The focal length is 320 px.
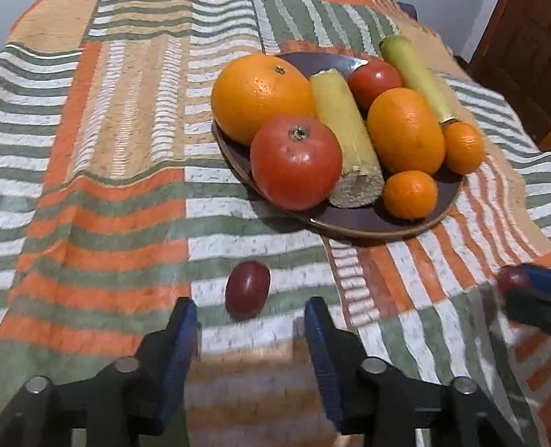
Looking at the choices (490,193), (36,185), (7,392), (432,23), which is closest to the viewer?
(7,392)

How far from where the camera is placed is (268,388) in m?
0.126

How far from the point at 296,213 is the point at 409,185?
67 mm

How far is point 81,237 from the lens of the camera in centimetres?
15.4

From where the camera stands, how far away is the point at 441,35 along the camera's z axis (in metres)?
1.517

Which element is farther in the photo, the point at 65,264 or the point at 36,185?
the point at 36,185

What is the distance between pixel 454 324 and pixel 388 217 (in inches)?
3.03

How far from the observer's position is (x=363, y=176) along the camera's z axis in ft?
0.567

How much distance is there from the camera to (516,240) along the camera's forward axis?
0.201m

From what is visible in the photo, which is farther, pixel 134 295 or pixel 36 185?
pixel 36 185

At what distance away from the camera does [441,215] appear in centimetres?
18.5

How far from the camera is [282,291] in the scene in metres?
0.154

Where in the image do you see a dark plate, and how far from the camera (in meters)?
(359,228), 0.179 meters

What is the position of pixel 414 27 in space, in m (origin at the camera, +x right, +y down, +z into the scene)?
(0.233, -0.319, 0.407)

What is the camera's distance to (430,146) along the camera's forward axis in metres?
0.176

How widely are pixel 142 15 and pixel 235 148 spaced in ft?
0.787

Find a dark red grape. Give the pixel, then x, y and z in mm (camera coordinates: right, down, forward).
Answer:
[248,288], at (-12, 29, 138)

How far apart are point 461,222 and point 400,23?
1.224 feet

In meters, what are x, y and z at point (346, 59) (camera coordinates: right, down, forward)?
(0.069, -0.154, 0.263)
